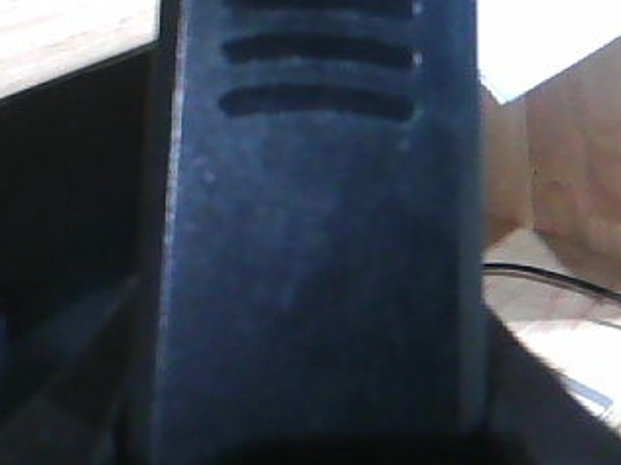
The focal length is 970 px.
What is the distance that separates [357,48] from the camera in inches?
3.30

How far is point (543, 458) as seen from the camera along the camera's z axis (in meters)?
0.078

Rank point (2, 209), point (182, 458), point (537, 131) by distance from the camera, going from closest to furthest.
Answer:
1. point (182, 458)
2. point (2, 209)
3. point (537, 131)

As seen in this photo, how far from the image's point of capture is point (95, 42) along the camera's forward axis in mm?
326

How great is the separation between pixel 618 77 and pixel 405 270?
649 millimetres

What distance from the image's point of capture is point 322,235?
8.3 centimetres

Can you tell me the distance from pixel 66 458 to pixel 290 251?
0.92 inches

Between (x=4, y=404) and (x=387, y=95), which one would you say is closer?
(x=387, y=95)

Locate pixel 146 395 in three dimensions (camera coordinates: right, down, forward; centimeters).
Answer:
(-1.3, 1.3, 8.2)

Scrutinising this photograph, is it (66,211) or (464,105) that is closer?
(464,105)

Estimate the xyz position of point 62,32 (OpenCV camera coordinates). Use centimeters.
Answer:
(-8.2, -6.6, 31.9)

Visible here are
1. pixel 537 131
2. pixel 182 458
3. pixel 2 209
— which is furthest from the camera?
pixel 537 131

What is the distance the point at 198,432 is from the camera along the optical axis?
82mm

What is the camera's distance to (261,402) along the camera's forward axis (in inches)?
3.16

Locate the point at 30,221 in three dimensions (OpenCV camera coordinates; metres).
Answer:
(-0.169, -0.006, 0.595)

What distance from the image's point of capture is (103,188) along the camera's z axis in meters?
0.617

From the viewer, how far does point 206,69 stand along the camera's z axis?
82mm

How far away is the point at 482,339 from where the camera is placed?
8.6 centimetres

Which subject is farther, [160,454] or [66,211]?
[66,211]

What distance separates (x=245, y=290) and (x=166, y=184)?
0.011 metres

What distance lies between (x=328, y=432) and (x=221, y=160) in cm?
2.3
